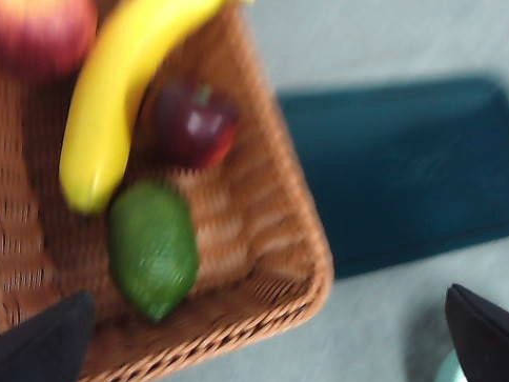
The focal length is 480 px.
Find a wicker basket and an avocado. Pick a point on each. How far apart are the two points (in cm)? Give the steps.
Wicker basket: pixel (275, 248), depth ~ 33.1 cm
Avocado: pixel (151, 246), depth ~ 28.0 cm
Gap across the image ~ 7.3 cm
Depth gap = 33.1 - 28.0 = 5.1 cm
Total distance = sqrt(gap across the image**2 + depth gap**2) = sqrt(7.3**2 + 5.1**2) = 8.9 cm
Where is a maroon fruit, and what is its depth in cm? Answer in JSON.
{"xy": [191, 122], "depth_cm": 30.2}
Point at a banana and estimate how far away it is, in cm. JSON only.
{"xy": [128, 59], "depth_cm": 31.9}
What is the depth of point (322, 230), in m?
0.380
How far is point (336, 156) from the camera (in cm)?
40.6
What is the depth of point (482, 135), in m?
0.463
